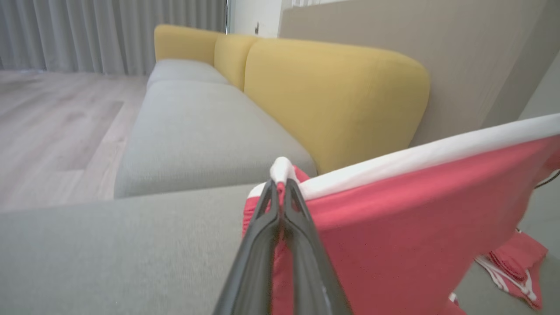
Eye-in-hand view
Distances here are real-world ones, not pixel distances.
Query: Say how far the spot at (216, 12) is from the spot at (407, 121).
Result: Roughly 345.4cm
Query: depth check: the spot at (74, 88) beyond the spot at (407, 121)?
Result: Yes
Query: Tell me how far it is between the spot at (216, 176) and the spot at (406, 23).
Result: Roughly 86.5cm
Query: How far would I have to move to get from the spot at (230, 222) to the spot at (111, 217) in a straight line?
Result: Roughly 18.8cm
